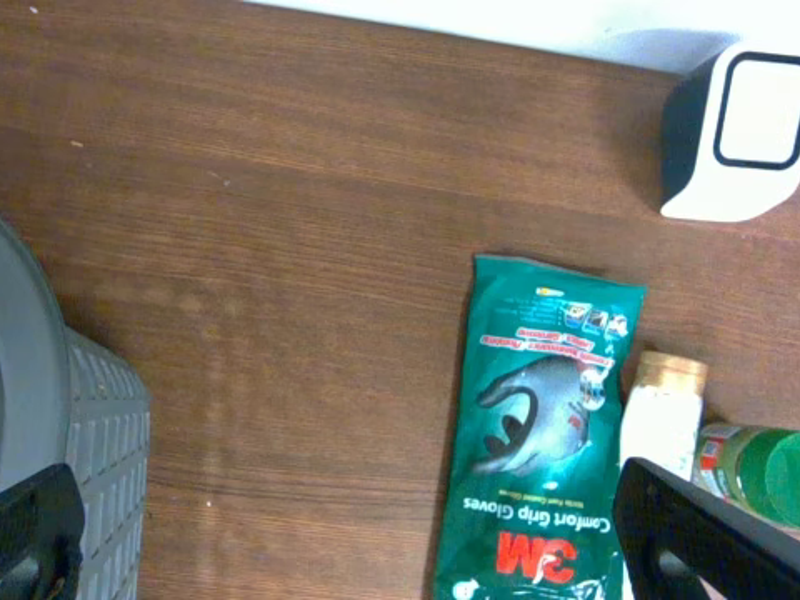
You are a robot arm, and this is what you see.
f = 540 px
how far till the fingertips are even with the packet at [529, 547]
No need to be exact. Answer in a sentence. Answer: For the fingertips to be even with the packet at [529, 547], the arm must advance 8 in.
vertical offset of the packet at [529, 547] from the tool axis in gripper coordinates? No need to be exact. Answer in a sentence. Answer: The TCP, moving up or down in the end effector's frame to center on the packet at [529, 547], needs to go 11 in down.
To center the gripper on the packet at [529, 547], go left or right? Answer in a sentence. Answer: The lateral correction needed for the packet at [529, 547] is to the right.
